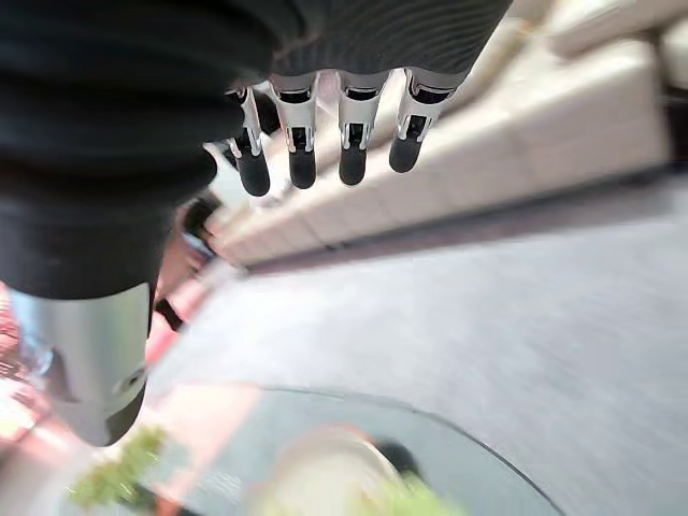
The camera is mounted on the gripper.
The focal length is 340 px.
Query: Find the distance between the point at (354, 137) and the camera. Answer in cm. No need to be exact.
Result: About 17 centimetres.
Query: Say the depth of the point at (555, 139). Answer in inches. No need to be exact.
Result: About 36 inches.
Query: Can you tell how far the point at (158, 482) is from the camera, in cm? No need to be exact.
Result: About 58 centimetres.
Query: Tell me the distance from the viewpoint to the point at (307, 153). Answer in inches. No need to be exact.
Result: About 7 inches.
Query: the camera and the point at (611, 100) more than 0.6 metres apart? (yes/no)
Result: Yes.
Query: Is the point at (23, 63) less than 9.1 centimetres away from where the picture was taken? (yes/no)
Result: Yes.
